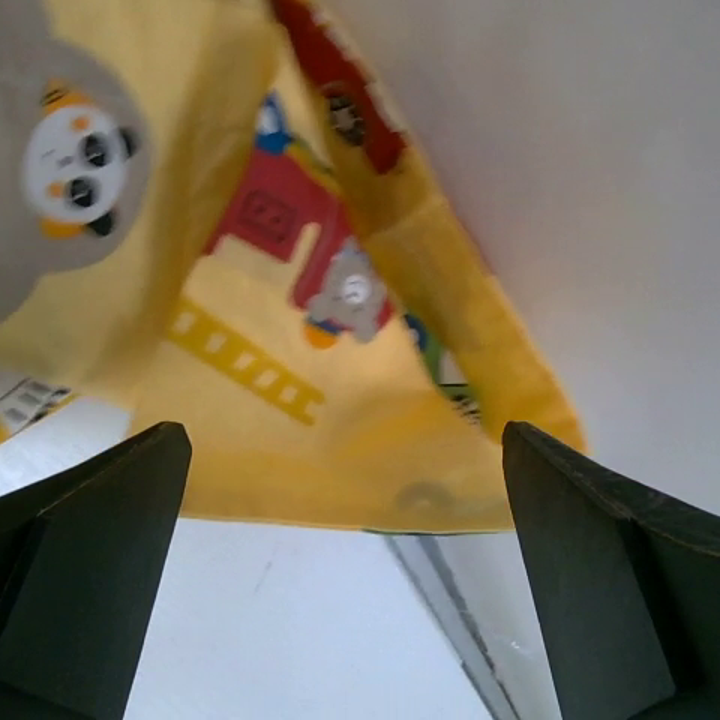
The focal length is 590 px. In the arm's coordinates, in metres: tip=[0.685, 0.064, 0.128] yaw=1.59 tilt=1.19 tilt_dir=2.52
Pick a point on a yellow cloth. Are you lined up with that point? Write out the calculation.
Yellow cloth: at (294, 329)
Going straight down, the gripper lands at: (190, 417)
Gap right in the image ~ 0.025 m
Gap up in the image ~ 0.027 m
Image right, in the arm's axes = (cos(yaw), sin(yaw)) = (cos(1.59), sin(1.59)) = (-0.019, 1.000)
Image up, in the arm's axes = (-sin(yaw), cos(yaw)) = (-1.000, -0.019)
Move = gap right * image right + gap up * image up = 0.025 * (-0.019, 1.000) + 0.027 * (-1.000, -0.019) = (-0.027, 0.024) m
Goal = tip + move = (0.685, 0.064) + (-0.027, 0.024) = (0.658, 0.088) m
Distance to move = sqrt((-0.027)**2 + 0.024**2) = 0.036 m
Lined up (within 0.02 m)? 0.036 >= 0.02, so no
